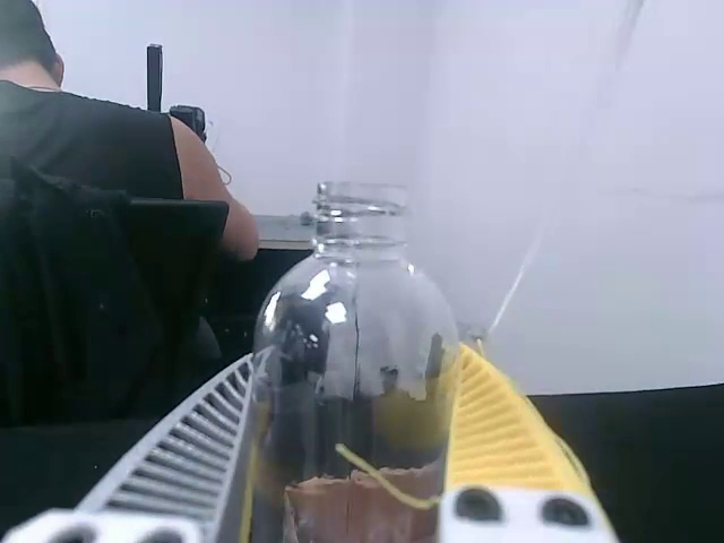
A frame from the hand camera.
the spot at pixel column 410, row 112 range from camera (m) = 1.66
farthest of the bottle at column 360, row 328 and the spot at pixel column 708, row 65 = spot at pixel column 708, row 65
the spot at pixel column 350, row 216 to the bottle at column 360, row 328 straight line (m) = 0.02
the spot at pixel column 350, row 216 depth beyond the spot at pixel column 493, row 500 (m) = 0.03
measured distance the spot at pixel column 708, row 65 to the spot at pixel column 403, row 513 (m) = 0.88
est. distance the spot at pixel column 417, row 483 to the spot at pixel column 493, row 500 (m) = 0.03
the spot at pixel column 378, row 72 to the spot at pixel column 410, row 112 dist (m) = 0.23
